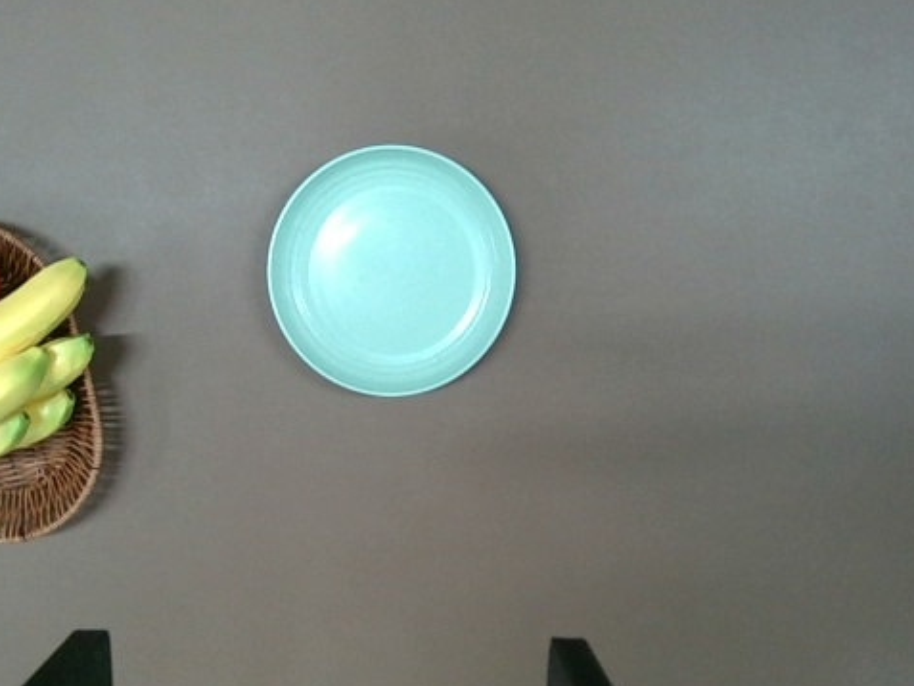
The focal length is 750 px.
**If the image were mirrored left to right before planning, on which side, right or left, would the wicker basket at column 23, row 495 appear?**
right

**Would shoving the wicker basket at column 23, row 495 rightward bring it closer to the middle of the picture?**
yes

